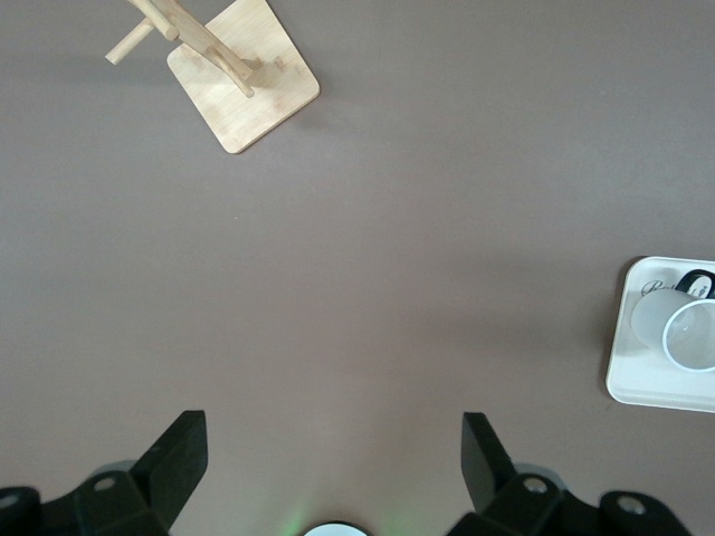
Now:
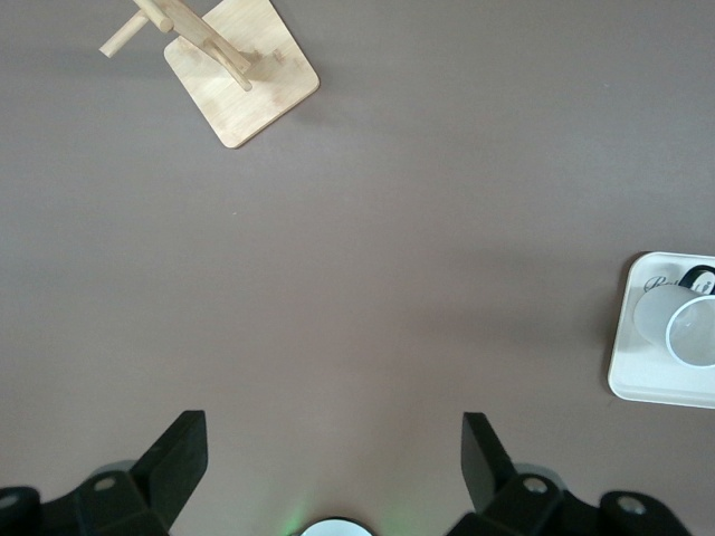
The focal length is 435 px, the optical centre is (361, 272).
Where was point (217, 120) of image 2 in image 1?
[219, 125]
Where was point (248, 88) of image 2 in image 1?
[250, 95]
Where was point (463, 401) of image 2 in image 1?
[462, 404]
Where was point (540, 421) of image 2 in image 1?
[538, 425]
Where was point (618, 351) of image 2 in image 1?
[616, 355]
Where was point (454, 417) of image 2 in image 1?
[454, 419]
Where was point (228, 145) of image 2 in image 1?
[229, 151]
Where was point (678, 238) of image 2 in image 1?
[675, 243]
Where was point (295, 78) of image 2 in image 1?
[296, 85]
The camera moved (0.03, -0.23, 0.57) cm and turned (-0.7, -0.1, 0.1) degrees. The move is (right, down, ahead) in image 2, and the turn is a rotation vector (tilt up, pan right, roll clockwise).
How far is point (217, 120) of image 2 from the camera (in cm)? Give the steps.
Same point in image 1: (219, 125)
Lens distortion: small
Corrected for the turn = (219, 125) rotated by (0.7, 0.1, -0.1) degrees = (219, 119)
Disparity in x = 219 - 217 = 2 px, too small to triangulate
Estimated depth ≈ 59.9 cm
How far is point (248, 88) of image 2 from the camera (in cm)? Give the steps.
Same point in image 1: (250, 95)
Lens distortion: small
Corrected for the turn = (250, 95) rotated by (0.7, 0.1, -0.1) degrees = (250, 89)
Disparity in x = 250 - 248 = 2 px, too small to triangulate
Estimated depth ≈ 45.4 cm
